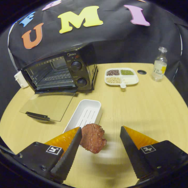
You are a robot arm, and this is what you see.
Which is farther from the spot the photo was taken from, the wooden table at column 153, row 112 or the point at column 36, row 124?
The point at column 36, row 124.
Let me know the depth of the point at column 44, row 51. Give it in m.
0.581 metres.
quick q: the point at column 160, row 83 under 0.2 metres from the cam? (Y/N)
N.
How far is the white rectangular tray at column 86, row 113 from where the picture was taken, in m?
0.268 metres.
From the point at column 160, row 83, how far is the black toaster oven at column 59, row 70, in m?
0.604 metres.
